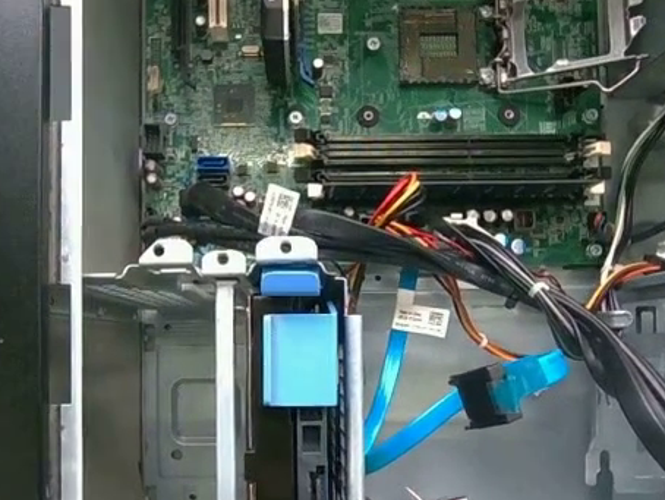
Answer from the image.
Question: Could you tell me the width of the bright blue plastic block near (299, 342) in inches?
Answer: Looks like 0.8 inches.

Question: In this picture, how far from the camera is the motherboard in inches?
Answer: I'd say 12.2 inches.

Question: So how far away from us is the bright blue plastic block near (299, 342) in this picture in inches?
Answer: Roughly 6.5 inches.

